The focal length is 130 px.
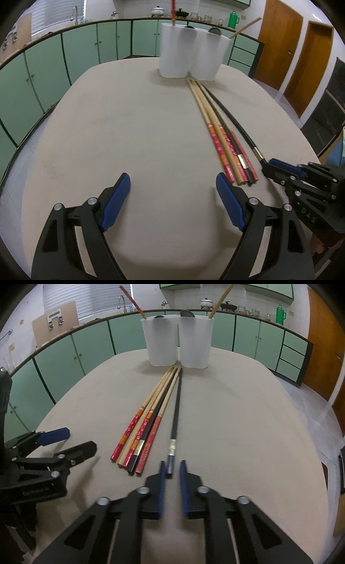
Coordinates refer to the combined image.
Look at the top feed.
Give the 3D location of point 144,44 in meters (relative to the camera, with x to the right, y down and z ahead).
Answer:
(-0.476, -1.638, 1.752)

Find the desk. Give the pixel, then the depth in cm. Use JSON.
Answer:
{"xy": [129, 129], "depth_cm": 16.1}

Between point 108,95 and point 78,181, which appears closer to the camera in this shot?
point 78,181

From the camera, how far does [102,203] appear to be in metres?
0.07

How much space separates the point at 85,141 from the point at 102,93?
0.12 m

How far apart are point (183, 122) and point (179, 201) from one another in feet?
0.35

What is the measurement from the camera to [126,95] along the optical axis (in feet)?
0.69

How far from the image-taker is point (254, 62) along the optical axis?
1.50 metres

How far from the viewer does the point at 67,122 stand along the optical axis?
15.9 centimetres

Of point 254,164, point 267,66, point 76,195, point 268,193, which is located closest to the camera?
point 76,195

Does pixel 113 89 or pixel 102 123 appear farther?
pixel 113 89

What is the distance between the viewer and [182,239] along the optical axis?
0.292 feet

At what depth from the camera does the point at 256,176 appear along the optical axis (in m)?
0.13

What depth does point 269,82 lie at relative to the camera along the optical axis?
206.2cm

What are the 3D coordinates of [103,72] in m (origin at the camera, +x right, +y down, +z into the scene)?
(-0.185, -0.180, 0.277)

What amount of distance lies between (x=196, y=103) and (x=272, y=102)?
25.0cm

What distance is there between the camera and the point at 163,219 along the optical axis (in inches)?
3.90

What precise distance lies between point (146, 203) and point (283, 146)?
0.23 meters
